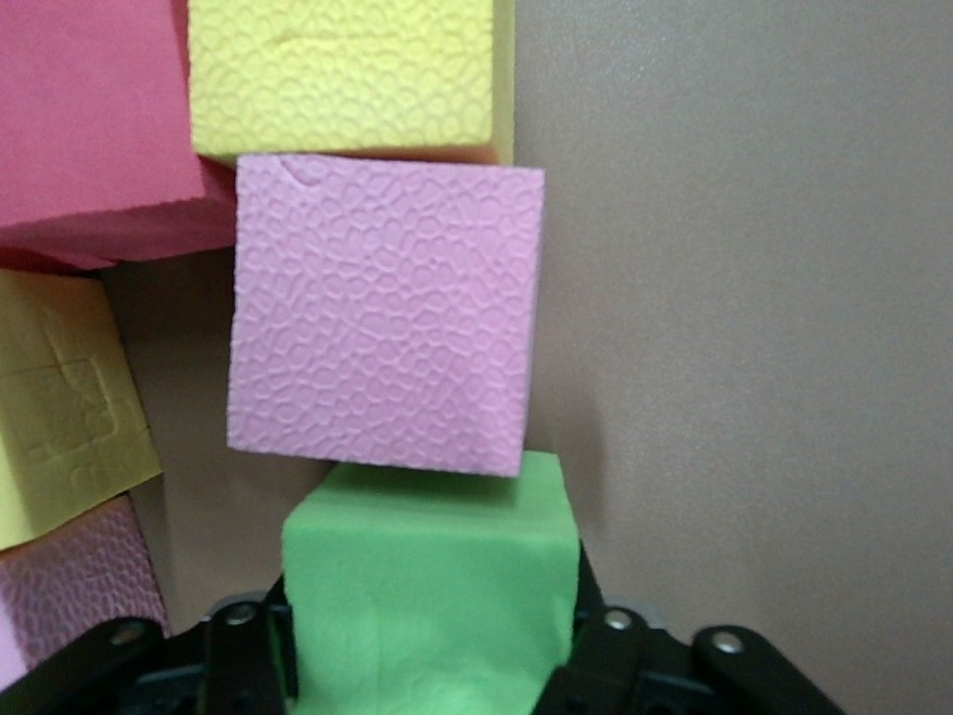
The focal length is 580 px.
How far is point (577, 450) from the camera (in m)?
0.171
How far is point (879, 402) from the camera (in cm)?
16.1
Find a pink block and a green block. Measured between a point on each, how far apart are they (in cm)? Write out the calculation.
Pink block: at (384, 313), depth: about 11.4 cm
Green block: at (432, 589), depth: about 11.4 cm
Difference in the image plane: about 5.5 cm
Depth difference = 11.4 - 11.4 = 0.0 cm
Straight-line distance = sqrt(difference in the image plane^2 + depth difference^2) = sqrt(5.5^2 + 0.0^2) = 5.5 cm
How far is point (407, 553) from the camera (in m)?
0.113
